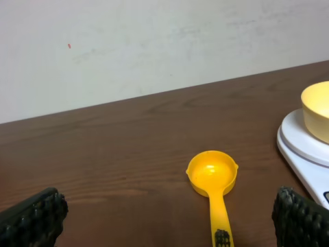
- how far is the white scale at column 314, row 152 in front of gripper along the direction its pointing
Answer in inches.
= 6.5
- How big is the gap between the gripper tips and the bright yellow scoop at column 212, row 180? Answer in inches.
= 9.0
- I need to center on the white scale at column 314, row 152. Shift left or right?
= right
